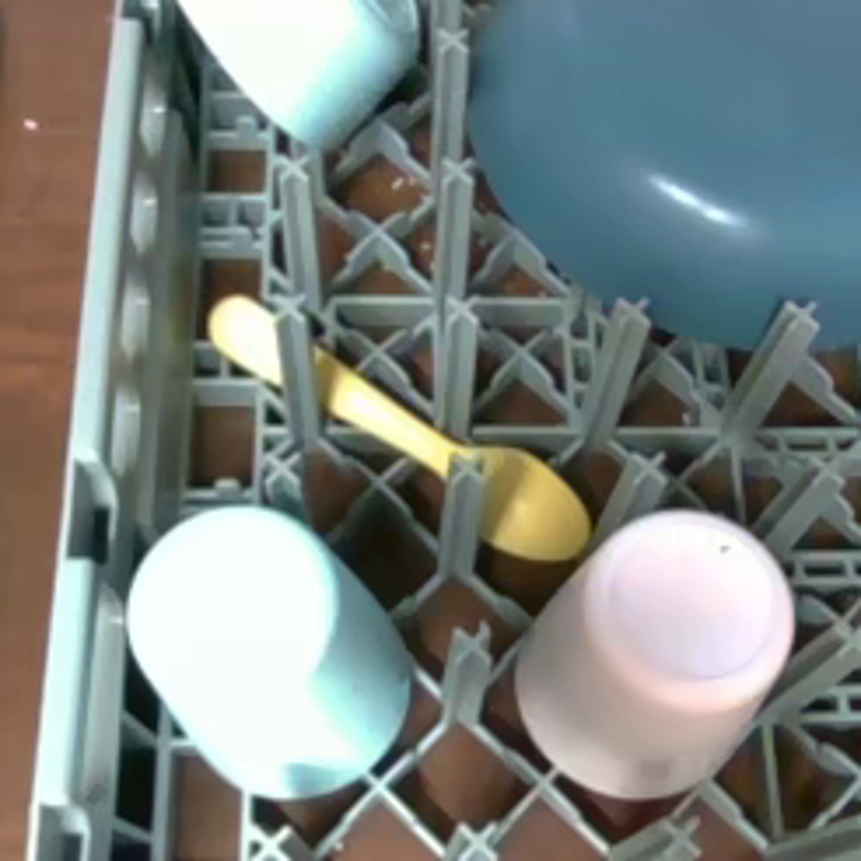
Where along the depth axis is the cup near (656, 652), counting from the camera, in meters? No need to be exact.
0.29 m or so.
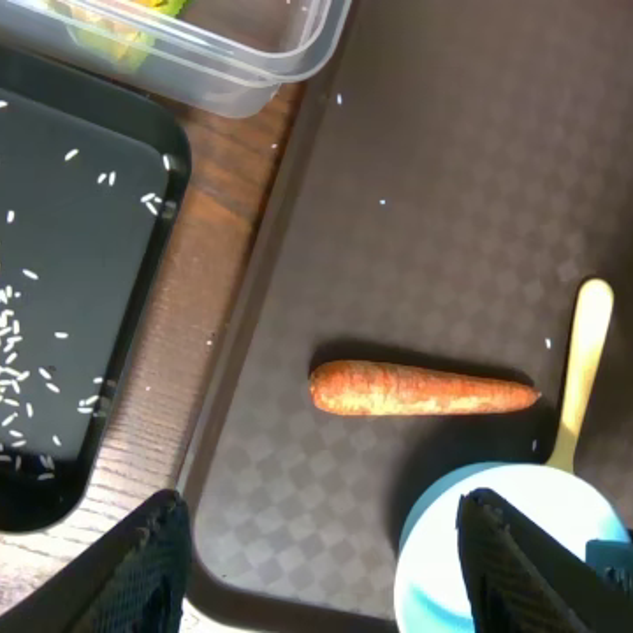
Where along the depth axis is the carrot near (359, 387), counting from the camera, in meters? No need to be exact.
0.28 m or so.
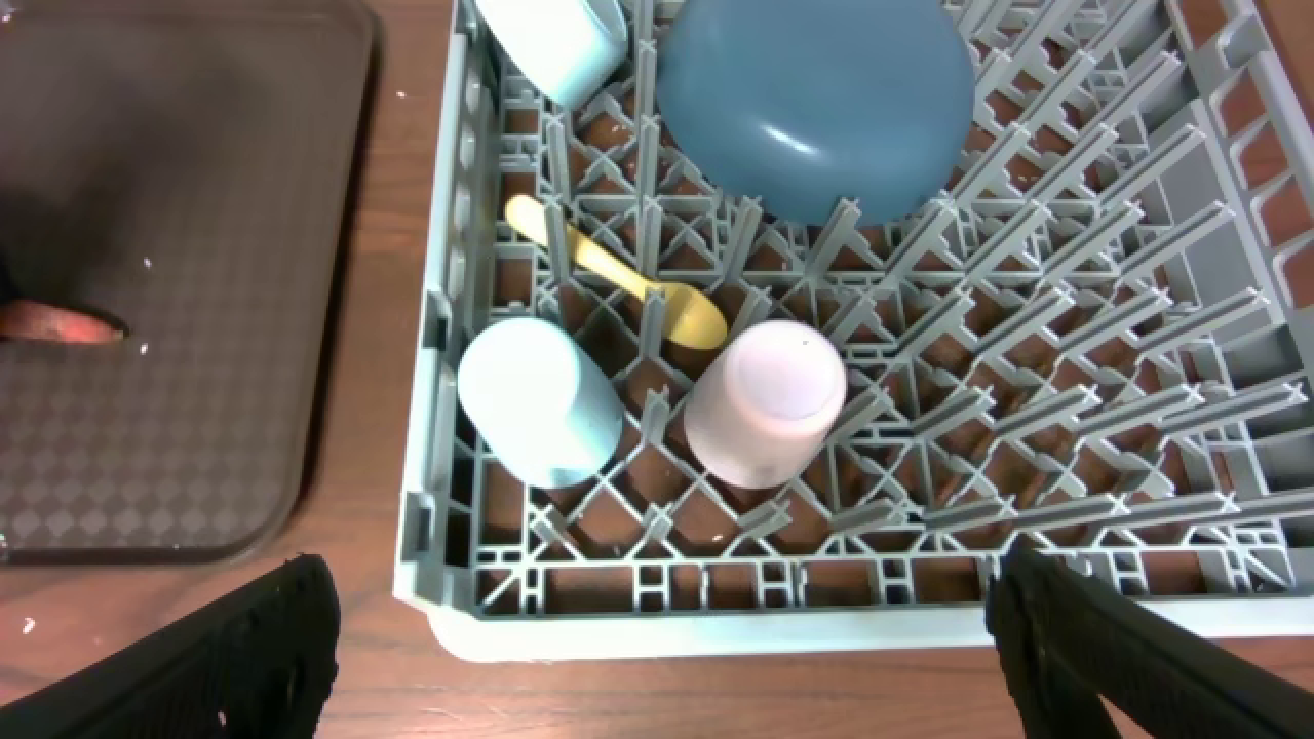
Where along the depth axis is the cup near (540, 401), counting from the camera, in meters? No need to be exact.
0.29 m or so.
